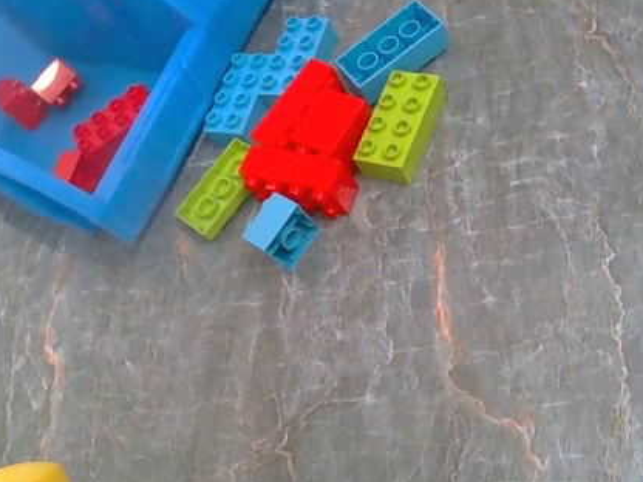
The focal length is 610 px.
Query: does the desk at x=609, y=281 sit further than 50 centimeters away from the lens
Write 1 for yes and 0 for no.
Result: 0
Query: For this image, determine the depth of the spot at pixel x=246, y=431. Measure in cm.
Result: It's 32.4 centimeters away.
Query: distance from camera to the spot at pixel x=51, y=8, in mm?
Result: 460 millimeters, roughly.
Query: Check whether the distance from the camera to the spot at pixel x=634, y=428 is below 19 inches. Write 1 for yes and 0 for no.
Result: 1
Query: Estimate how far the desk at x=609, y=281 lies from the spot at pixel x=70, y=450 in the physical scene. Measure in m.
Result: That's roughly 0.317 meters.
